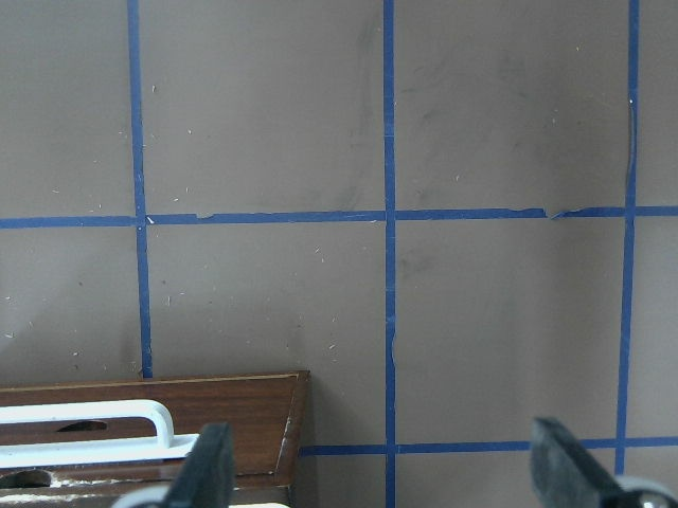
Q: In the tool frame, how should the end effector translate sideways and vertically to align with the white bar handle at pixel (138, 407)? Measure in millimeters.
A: 160 mm to the left, 72 mm down
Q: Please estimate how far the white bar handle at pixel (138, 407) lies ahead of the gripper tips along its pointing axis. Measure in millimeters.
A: 186 mm
